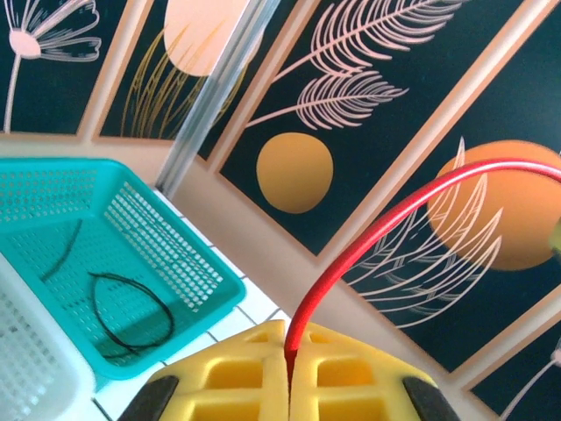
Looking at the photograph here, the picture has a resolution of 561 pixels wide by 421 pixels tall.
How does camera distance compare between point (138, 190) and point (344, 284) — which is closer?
point (138, 190)

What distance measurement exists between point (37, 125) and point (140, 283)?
11.48 inches

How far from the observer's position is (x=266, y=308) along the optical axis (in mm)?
706

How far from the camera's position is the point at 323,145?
72.0 cm

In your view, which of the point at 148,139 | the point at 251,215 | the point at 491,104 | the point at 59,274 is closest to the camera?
the point at 59,274

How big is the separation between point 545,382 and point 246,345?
779mm

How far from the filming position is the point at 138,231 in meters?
0.603

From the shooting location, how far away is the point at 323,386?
0.071 m

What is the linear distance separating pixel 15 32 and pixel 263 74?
1.450 ft

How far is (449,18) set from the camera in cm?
59.0

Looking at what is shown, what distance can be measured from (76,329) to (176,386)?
0.343m

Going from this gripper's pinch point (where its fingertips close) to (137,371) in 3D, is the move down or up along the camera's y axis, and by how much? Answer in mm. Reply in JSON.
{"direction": "down", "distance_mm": 123}

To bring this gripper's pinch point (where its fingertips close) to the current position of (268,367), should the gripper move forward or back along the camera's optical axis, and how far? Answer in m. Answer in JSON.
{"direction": "back", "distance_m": 0.026}

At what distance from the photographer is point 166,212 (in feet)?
1.927

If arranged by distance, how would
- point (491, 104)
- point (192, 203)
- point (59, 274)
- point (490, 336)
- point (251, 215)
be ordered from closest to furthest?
point (59, 274), point (491, 104), point (490, 336), point (251, 215), point (192, 203)

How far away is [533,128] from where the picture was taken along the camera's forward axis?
0.566 m

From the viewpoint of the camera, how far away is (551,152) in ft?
1.842

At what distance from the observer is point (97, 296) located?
501 millimetres

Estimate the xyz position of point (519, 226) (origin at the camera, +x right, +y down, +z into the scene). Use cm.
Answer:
(41.9, 2.5, 59.8)

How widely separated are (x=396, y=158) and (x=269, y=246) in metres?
0.339

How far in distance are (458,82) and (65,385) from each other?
697 millimetres

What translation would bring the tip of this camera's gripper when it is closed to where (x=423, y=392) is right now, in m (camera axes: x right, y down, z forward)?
(0.024, -0.003, -0.034)

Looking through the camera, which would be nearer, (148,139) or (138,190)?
(138,190)

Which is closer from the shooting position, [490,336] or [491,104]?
[491,104]

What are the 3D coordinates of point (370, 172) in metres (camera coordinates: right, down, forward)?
(0.182, -0.080, 0.689)

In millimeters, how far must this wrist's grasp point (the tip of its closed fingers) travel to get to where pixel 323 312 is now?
712

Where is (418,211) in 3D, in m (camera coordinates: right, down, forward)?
(0.268, -0.001, 0.663)
